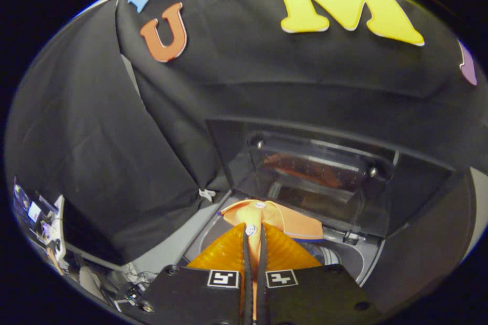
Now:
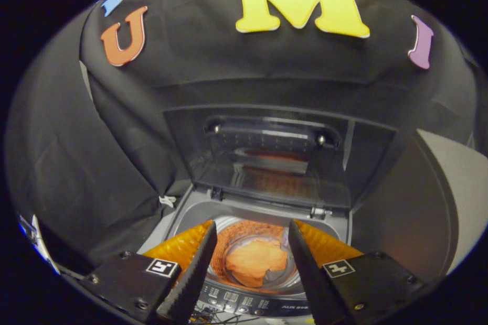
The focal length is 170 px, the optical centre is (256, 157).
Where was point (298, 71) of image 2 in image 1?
[351, 78]
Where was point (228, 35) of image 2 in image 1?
[274, 35]
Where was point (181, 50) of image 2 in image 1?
[227, 49]
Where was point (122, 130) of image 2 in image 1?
[167, 123]
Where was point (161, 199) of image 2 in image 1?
[201, 192]
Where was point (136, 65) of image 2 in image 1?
[181, 62]
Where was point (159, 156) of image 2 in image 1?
[205, 152]
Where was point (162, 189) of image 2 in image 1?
[204, 183]
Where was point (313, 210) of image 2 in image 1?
[347, 235]
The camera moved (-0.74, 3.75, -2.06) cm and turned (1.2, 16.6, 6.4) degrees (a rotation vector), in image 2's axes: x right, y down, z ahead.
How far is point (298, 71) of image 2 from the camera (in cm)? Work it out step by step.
In image 1: (351, 78)
Lens distortion: too large to triangulate
Depth by eye ~ 42.0 cm
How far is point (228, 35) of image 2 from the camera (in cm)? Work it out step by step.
In image 1: (274, 35)
Lens distortion: too large to triangulate
Depth by eye ~ 35.6 cm
